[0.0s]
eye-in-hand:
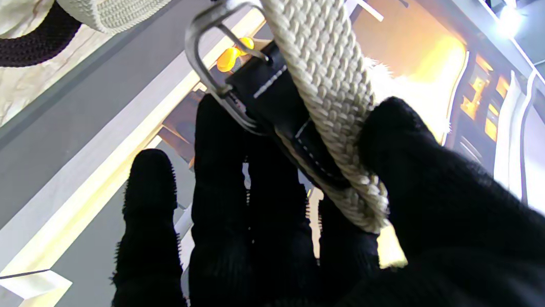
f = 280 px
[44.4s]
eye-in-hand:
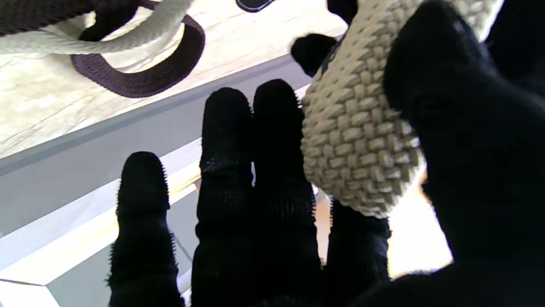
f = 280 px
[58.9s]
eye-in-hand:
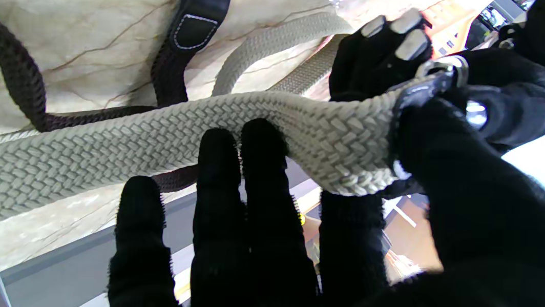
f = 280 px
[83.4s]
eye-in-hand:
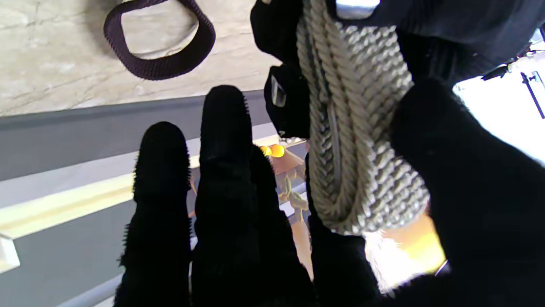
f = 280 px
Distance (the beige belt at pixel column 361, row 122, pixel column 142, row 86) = 15.7 inches.
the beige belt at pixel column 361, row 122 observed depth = 3.7 inches.
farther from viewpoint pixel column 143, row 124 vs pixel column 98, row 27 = Pixel column 143, row 124.
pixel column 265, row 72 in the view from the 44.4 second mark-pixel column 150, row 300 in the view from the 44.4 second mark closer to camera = Pixel column 150, row 300 in the view from the 44.4 second mark.
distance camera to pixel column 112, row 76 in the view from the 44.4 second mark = 9.8 inches.
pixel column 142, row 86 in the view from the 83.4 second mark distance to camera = 16.3 inches.
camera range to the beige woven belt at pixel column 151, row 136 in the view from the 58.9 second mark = 5.2 inches.
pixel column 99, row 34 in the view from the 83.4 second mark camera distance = 10.9 inches.
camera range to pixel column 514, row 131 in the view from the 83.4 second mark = 125.3 inches.
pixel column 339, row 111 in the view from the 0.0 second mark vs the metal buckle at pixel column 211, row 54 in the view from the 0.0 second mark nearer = Pixel column 339, row 111 in the view from the 0.0 second mark.
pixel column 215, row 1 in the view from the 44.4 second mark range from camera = 10.7 inches.
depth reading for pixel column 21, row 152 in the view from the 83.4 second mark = 13.6 inches.
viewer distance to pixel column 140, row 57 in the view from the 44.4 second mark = 11.3 inches.
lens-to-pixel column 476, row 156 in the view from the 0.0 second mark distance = 28.2 inches.
